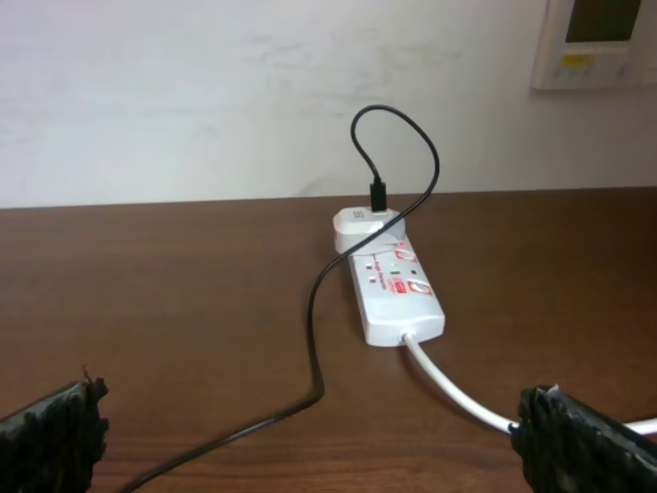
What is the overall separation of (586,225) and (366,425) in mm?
411

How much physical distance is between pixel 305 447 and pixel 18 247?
0.437m

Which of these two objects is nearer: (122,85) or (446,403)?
(446,403)

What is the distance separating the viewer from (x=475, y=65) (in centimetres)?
55.3

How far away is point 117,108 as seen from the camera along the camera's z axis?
0.548m

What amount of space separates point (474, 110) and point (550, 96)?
9.9cm

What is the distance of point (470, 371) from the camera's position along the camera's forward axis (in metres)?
0.339

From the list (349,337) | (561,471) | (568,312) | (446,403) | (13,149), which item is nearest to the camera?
(561,471)

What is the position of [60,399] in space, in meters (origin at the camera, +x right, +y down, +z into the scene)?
(-0.049, 0.028, 0.079)

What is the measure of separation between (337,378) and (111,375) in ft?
0.568

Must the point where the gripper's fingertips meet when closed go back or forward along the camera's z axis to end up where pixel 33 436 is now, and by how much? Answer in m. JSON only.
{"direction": "back", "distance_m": 0.024}

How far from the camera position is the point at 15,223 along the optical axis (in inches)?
22.17

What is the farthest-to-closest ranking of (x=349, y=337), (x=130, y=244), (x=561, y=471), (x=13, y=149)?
(x=13, y=149), (x=130, y=244), (x=349, y=337), (x=561, y=471)

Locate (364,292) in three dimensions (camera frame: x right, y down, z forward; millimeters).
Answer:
(31, 40, 389)

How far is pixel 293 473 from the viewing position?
0.874ft

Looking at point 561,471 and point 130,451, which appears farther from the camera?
point 130,451

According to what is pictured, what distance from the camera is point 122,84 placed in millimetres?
535

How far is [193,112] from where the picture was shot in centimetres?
55.8

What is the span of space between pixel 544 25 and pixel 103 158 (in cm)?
57.6

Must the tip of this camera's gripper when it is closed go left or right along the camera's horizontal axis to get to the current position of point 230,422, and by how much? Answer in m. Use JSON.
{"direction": "left", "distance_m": 0.063}

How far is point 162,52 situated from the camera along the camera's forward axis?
521 millimetres

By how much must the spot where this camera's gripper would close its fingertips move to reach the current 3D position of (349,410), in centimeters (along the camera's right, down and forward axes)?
(1.8, 7.9, 21.3)

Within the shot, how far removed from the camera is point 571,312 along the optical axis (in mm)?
401

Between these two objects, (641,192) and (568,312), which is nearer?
(568,312)

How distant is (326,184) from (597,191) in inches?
15.31

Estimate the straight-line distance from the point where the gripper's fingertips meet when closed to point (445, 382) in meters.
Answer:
0.233

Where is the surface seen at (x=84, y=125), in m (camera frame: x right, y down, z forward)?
(-0.313, -0.155, 0.556)
